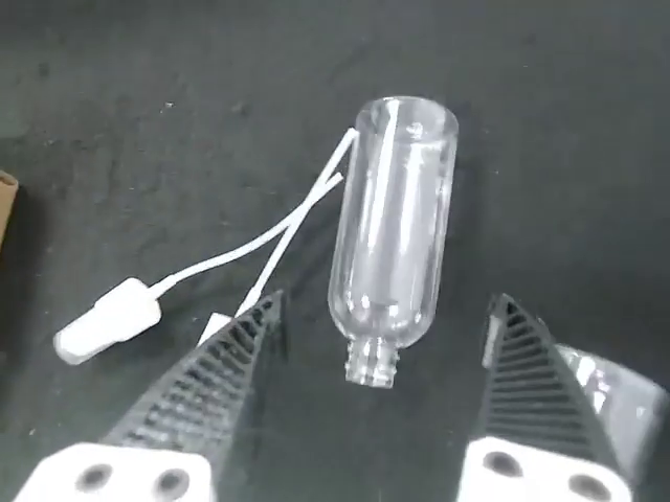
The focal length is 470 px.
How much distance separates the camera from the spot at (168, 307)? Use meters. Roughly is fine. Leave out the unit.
0.24
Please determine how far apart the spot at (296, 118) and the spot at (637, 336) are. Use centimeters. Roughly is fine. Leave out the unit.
19
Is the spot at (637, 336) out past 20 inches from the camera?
Nope
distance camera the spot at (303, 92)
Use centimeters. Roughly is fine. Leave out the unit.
26
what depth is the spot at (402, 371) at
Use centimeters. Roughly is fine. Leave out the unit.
21
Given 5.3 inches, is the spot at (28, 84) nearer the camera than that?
Nope
